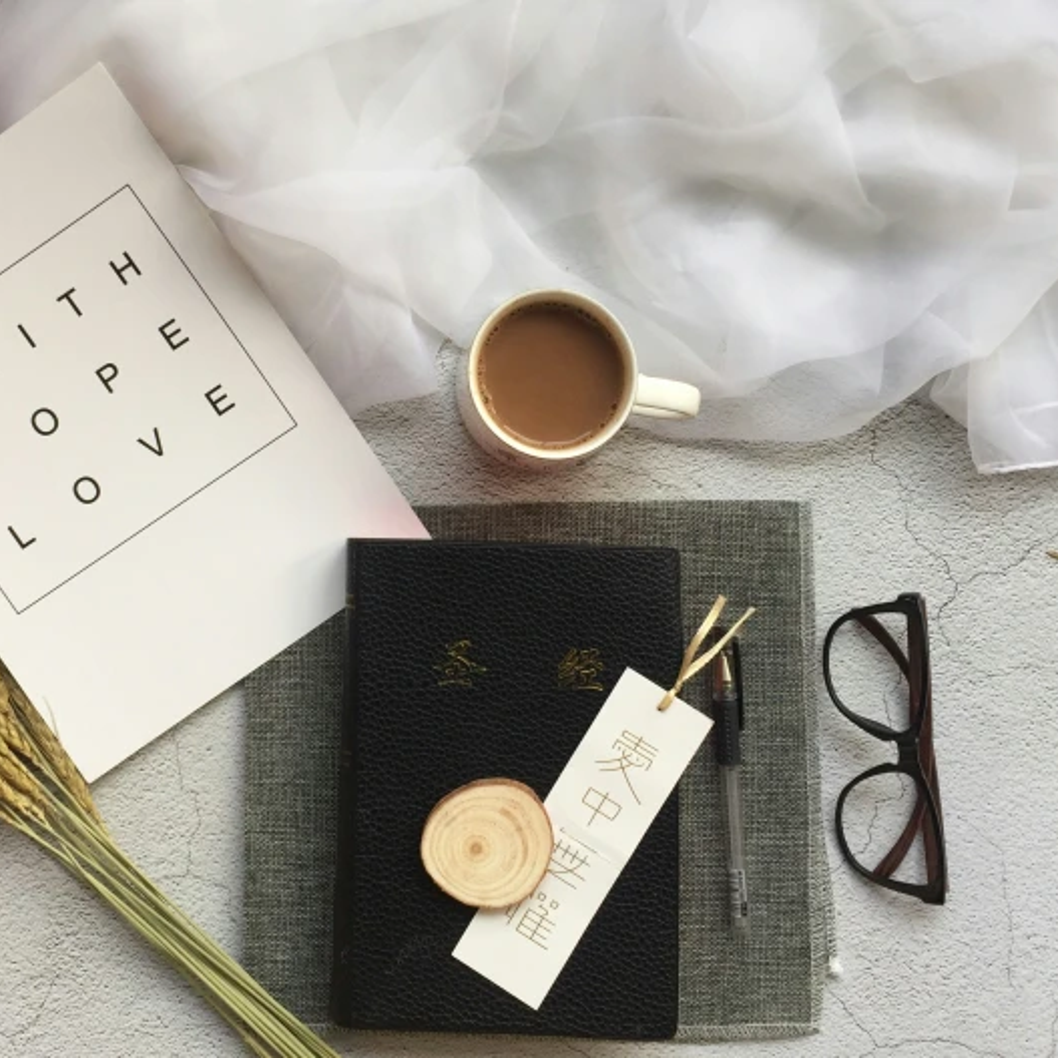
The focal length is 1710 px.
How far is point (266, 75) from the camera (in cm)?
79.3
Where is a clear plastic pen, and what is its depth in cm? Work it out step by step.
Pixel: (731, 777)
Edge pixels: (727, 645), (741, 934)
Size in the image = sqrt((741 - 727)^2 + (934 - 645)^2) = 289 px
True size ≈ 13.7 cm
Distance from the camera = focal length * true size / size in the image = 1710 * 13.7 / 289 = 81.1 cm
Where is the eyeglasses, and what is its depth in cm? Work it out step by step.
Pixel: (908, 749)
Edge pixels: (880, 605), (908, 894)
Size in the image = sqrt((908 - 880)^2 + (894 - 605)^2) = 290 px
True size ≈ 14.1 cm
Distance from the camera = focal length * true size / size in the image = 1710 * 14.1 / 290 = 83.1 cm
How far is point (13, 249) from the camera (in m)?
0.816
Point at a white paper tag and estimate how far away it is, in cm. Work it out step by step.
Pixel: (587, 834)
Edge pixels: (502, 986), (663, 689)
Size in the image = sqrt((663 - 502)^2 + (986 - 689)^2) = 338 px
True size ≈ 15.7 cm
Distance from the camera = focal length * true size / size in the image = 1710 * 15.7 / 338 = 79.4 cm
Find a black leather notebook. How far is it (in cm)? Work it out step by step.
Pixel: (488, 717)
Edge pixels: (484, 1030), (496, 545)
Size in the image = sqrt((496 - 484)^2 + (1030 - 545)^2) = 485 px
True size ≈ 22.6 cm
Distance from the camera = focal length * true size / size in the image = 1710 * 22.6 / 485 = 79.7 cm
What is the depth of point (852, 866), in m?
0.826
